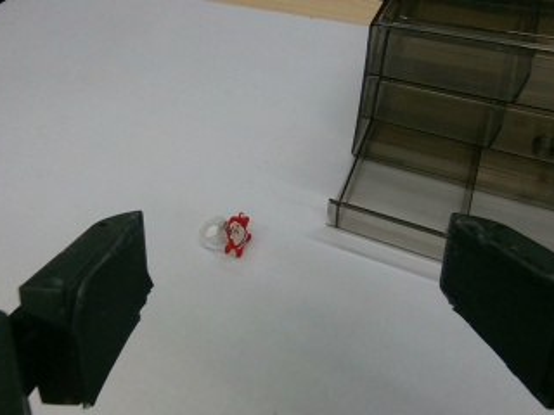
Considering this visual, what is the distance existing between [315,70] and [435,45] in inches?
6.55

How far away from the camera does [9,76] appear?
0.378 meters

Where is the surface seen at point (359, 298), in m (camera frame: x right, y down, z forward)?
(0.048, 0.053, 0.221)

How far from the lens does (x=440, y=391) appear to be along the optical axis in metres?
0.190

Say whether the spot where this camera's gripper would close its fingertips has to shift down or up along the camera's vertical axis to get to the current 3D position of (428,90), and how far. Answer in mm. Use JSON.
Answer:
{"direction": "up", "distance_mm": 75}

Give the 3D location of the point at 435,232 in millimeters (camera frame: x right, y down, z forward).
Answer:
(87, 14, 211)

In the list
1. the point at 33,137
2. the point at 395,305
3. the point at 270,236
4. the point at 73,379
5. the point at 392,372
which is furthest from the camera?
the point at 33,137

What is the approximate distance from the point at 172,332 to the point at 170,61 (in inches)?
10.94

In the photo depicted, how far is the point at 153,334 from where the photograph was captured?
213 millimetres

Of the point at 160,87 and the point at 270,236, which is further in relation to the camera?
the point at 160,87

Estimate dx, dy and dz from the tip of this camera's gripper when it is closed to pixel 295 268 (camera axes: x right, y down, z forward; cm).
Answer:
(0.7, 3.0, 12.1)

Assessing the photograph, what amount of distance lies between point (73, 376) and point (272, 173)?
225mm

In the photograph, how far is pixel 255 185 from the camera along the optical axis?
27.4 cm

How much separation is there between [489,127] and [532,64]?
0.041m

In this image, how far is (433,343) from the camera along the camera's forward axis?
0.670 feet

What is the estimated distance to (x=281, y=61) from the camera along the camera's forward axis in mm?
364

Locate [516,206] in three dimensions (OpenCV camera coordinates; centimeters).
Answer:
(15.7, -0.1, 25.3)

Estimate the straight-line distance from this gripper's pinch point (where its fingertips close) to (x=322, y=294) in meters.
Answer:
0.121

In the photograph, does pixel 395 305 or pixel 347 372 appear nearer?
pixel 347 372

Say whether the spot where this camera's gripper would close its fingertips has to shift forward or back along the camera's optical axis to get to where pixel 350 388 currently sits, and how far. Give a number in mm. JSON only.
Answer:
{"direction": "forward", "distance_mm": 80}

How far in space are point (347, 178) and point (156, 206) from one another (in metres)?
0.137

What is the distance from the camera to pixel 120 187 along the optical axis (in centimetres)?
28.0

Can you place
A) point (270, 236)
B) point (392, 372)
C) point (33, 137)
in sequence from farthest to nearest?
point (33, 137) → point (270, 236) → point (392, 372)

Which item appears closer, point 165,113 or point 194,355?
point 194,355

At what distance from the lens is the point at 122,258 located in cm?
7.8

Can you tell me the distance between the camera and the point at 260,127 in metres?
0.311

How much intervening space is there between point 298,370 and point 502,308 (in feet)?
0.463
